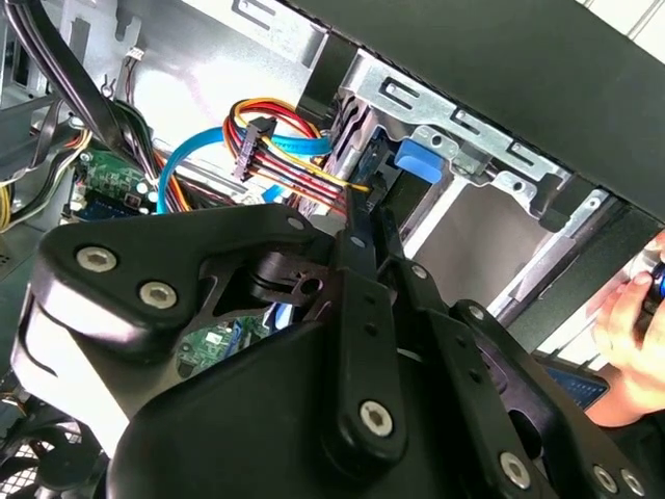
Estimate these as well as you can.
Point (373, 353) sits 8.0 cm from the camera.
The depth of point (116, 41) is 21.4 cm.
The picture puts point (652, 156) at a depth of 12.8 cm.
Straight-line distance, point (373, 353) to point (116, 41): 22.1 cm.
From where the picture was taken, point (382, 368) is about 7.7 cm away.
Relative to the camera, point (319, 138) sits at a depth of 19.8 cm.
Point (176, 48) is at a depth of 27.1 cm.
